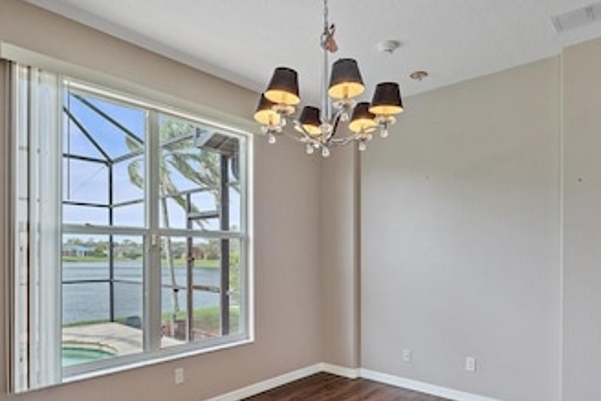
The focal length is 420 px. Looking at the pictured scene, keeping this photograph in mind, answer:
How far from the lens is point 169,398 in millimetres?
3269

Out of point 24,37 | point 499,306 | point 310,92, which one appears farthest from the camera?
point 310,92

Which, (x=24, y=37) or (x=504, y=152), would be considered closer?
(x=24, y=37)

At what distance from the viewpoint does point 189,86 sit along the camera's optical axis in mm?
3776

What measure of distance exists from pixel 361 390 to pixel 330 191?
85.2 inches

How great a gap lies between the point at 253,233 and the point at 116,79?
68.2 inches

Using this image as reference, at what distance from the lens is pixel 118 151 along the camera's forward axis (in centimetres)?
335

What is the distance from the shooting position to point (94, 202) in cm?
314

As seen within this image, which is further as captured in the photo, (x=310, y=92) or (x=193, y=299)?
(x=310, y=92)

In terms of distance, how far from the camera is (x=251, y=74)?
4015mm

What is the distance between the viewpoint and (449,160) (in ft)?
13.3

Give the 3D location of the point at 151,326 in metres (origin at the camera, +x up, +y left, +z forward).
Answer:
(-1.04, 1.19, 3.33)

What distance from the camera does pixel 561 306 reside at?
3.21 metres

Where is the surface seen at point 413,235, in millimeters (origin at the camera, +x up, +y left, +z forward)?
(-381, -1140, 4234)

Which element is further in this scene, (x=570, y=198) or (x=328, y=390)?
(x=328, y=390)

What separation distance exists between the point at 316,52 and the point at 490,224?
209cm

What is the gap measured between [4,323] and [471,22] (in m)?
3.61

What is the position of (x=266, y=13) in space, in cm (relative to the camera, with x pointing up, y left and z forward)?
(121, 22, 301)

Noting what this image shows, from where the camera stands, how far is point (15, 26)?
2.86 m

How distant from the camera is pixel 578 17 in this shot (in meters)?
2.99

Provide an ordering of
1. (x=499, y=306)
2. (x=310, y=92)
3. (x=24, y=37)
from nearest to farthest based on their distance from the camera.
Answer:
(x=24, y=37) → (x=499, y=306) → (x=310, y=92)

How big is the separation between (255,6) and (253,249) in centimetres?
210

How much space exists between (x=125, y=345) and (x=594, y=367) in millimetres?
3550
